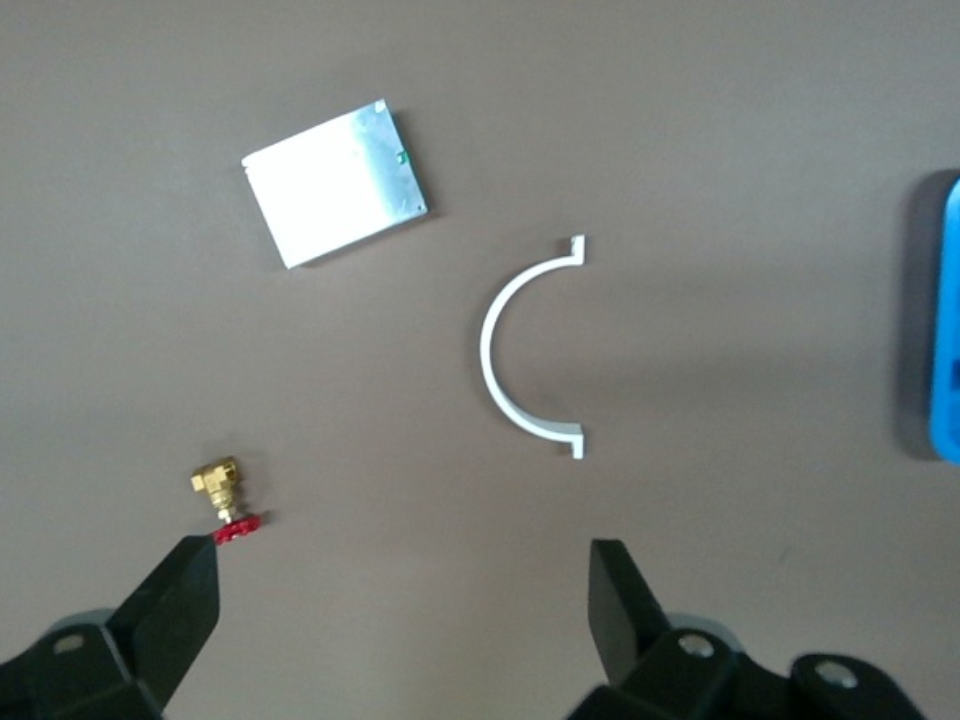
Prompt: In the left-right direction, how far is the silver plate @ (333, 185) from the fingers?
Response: 8.2cm to the left.

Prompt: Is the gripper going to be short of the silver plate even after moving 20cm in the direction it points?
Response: yes

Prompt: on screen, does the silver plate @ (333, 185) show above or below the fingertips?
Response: The silver plate @ (333, 185) appears above the fingertips in the image.

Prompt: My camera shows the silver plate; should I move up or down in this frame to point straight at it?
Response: Shift up.

